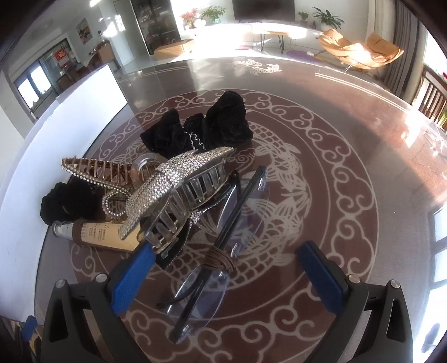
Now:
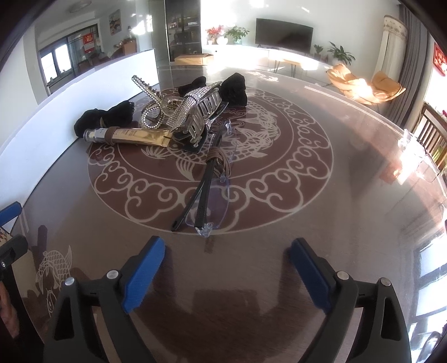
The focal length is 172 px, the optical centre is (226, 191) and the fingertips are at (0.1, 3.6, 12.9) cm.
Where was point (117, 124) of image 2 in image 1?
[82, 212]
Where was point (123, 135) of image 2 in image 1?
[91, 237]
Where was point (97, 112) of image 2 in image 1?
[54, 195]
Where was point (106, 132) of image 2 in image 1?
[72, 231]
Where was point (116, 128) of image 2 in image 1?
[82, 223]
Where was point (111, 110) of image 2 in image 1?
[67, 194]
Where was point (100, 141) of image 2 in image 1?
[71, 239]
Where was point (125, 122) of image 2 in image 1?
[90, 208]
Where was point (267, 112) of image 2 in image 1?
[284, 145]
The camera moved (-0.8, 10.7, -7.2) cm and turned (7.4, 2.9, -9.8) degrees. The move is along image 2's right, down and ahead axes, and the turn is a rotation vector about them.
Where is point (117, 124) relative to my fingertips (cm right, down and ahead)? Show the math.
Same point in image 1: (82, 212)
Lens distortion: too large to triangulate
Depth ≈ 19.7 cm
Right of the camera ≈ -15.5 cm
Down from the camera ≈ -9.5 cm
From the fingertips = (right, down, depth) − fingertips = (-15.5, -9.5, 19.7) − (0.1, 3.6, 12.9) = (-15.6, -13.1, 6.8) cm
Is that point where the fingertips would close? no
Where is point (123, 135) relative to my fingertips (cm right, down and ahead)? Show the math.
Same point in image 1: (91, 237)
Lens distortion: too large to triangulate
Depth ≈ 18.1 cm
Right of the camera ≈ -13.0 cm
Down from the camera ≈ -7.2 cm
From the fingertips = (right, down, depth) − fingertips = (-13.0, -7.2, 18.1) − (0.1, 3.6, 12.9) = (-13.1, -10.8, 5.2) cm
Is that point where the fingertips would close? no
